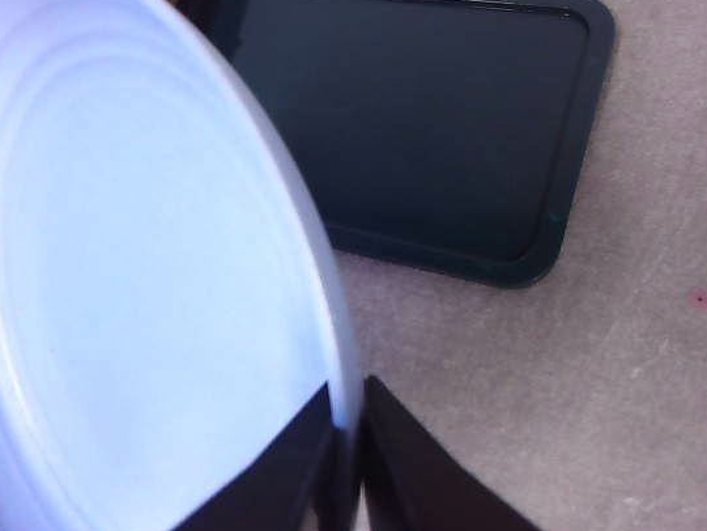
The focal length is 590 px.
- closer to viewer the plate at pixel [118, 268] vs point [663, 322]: the plate at pixel [118, 268]
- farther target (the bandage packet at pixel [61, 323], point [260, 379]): not in the image
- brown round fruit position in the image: brown round fruit not found
